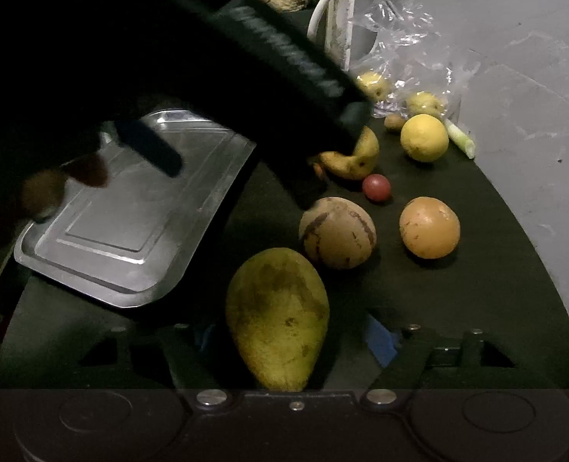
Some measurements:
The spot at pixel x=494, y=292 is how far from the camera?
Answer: approx. 17.8 cm
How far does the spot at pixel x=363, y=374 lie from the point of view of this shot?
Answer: approx. 14.4 cm
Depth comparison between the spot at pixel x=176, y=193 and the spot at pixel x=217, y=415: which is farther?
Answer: the spot at pixel x=176, y=193
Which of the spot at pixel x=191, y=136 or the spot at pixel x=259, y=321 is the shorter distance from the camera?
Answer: the spot at pixel x=259, y=321
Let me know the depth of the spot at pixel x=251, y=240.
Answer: approx. 21.9 cm
